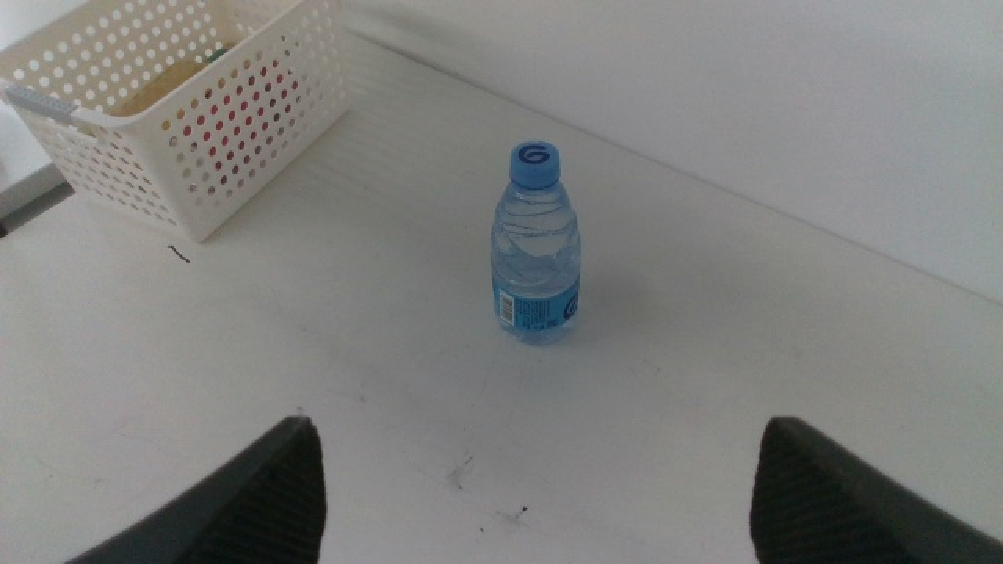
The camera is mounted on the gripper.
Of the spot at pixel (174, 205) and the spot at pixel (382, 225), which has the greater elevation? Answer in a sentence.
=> The spot at pixel (174, 205) is higher.
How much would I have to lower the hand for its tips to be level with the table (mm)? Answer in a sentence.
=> The drop is 350mm.
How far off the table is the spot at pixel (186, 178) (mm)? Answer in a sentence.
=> It's 81mm up.
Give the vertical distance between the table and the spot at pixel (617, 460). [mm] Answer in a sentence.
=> It's 0mm up.
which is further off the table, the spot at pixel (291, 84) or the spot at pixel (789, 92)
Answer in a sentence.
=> It's the spot at pixel (789, 92).
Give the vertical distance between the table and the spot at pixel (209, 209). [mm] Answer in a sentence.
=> It's 35mm up.
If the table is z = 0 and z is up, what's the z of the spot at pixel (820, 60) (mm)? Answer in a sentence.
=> Its height is 161mm.
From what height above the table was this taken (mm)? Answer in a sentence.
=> It's 461mm up.
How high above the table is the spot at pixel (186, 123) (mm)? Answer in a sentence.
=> It's 127mm up.
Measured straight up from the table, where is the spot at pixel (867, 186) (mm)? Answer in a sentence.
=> Its height is 73mm.
